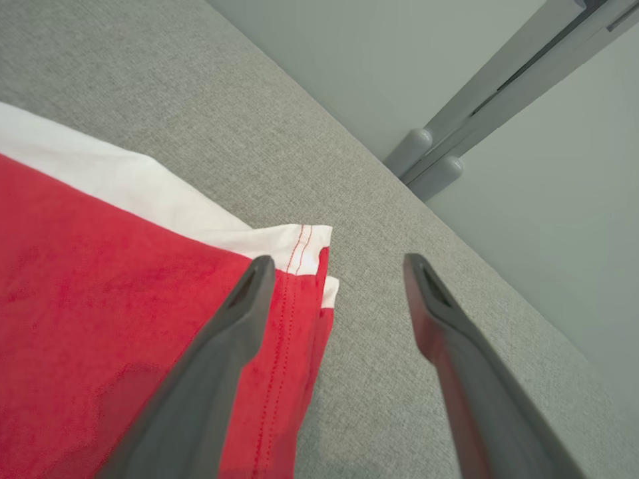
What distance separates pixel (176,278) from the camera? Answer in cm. About 15.3 cm.
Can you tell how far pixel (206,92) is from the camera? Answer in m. About 0.215 m.
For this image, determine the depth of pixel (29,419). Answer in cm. About 11.4 cm.
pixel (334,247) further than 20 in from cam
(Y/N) N.
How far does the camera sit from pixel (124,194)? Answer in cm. About 15.5 cm.
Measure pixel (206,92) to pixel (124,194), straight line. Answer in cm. About 9.8 cm.
